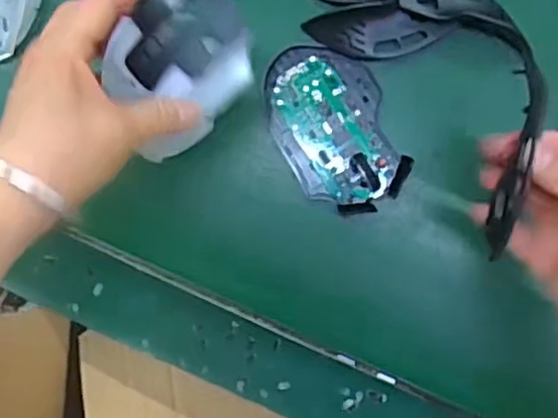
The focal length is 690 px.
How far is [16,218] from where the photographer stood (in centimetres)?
30.1

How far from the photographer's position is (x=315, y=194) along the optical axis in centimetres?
45.6

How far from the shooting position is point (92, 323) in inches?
18.32

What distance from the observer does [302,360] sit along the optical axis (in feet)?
1.495

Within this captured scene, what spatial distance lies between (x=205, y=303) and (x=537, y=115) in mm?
247

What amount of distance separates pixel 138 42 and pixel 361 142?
0.517 ft

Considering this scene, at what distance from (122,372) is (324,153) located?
213 millimetres

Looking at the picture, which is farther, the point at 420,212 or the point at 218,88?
the point at 420,212

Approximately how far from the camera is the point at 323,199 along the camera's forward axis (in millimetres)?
456

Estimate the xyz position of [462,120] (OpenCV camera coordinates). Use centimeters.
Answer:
(12.2, -5.9, 45.4)

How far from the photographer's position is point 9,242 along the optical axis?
0.305 meters

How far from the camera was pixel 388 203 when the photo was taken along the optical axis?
1.487 ft

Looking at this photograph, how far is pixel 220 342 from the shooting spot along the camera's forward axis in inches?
18.00

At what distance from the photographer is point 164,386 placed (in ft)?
1.632

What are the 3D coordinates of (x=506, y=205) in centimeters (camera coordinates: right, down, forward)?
(10.8, -0.2, 32.1)

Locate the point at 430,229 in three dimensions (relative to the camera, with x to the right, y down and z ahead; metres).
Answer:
(0.100, 0.013, 0.450)

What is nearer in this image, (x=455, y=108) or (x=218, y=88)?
(x=218, y=88)

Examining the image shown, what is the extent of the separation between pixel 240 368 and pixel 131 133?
199 millimetres

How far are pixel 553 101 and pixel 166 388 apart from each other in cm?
33.9
